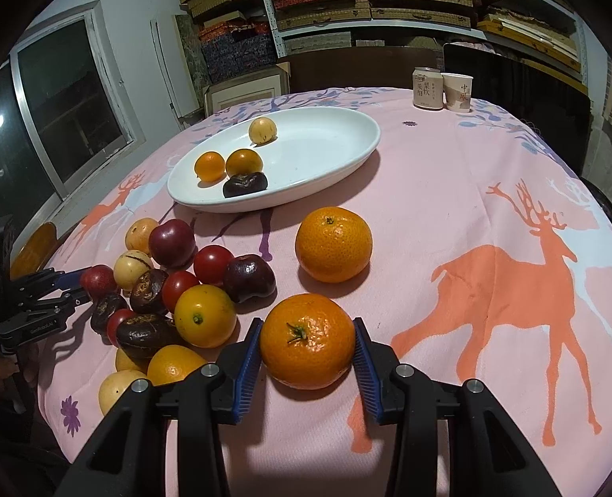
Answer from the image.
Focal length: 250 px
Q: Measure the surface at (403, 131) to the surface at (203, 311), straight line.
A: 13.6 in
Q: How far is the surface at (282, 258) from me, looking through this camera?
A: 6.9 in
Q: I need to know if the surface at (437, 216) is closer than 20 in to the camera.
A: Yep
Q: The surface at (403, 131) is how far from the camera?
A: 12.3 in
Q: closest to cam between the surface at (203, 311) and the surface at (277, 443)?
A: The surface at (277, 443)
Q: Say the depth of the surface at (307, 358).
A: 3.4 in
